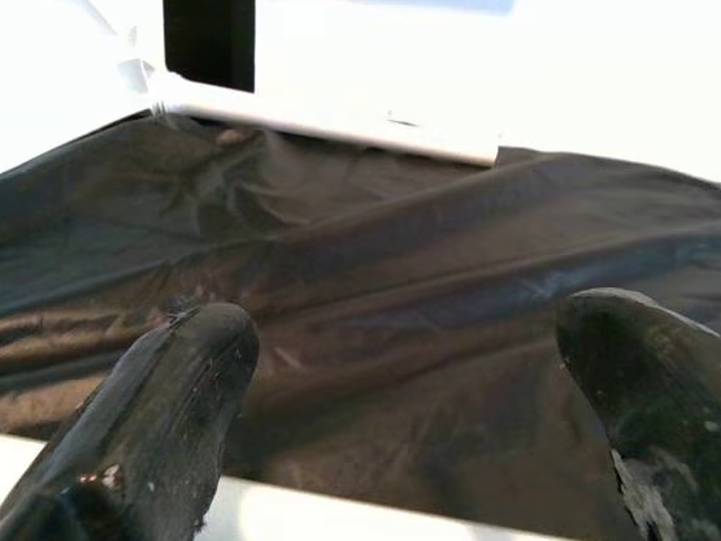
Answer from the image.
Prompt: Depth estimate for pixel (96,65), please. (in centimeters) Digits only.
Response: 47.7

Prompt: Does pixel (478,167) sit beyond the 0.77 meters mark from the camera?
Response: nope

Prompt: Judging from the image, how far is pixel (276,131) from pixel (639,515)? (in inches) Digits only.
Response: 20.7

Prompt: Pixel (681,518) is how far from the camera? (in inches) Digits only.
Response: 2.7

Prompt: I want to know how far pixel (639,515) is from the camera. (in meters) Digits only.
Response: 0.077

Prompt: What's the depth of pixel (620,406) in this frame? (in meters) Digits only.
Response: 0.081

